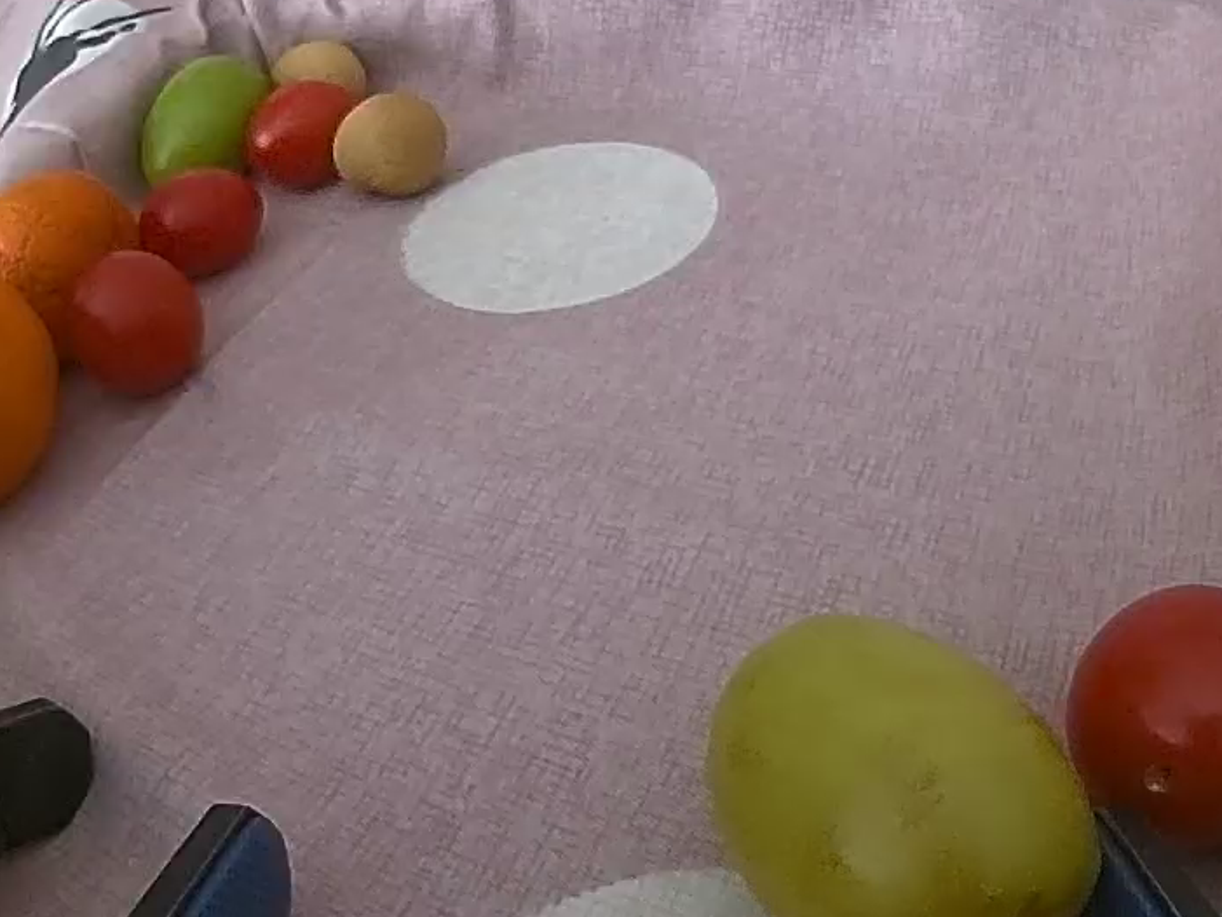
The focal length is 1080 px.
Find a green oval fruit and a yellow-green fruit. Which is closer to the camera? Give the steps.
Green oval fruit: pixel (197, 122), depth ≈ 24.2 cm
Yellow-green fruit: pixel (905, 815), depth ≈ 9.8 cm
Comparison: 9.8 < 24.2
Closer: yellow-green fruit
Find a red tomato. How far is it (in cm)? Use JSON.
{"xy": [1194, 713], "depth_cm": 10.3}
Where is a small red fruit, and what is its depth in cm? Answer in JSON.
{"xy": [197, 225], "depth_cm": 21.7}
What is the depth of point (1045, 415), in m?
0.173
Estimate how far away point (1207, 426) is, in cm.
15.6
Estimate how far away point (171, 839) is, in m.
0.129
